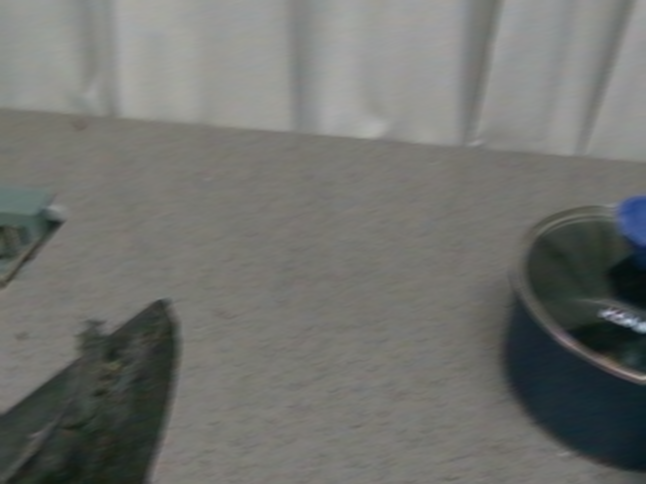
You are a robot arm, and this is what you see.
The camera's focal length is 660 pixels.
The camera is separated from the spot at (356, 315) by 50.1 cm.
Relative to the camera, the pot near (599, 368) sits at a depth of 34.9 cm.
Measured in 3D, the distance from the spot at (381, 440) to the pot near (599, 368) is 14.1 cm.
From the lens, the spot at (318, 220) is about 60.1 cm away.
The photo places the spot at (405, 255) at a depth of 56.1 cm.
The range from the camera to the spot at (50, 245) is 57.6 cm.
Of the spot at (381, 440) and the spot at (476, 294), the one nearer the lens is the spot at (381, 440).
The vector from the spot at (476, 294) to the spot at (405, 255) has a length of 7.3 cm.
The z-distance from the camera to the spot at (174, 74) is 71.7 cm.
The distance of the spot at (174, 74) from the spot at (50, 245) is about 24.2 cm.
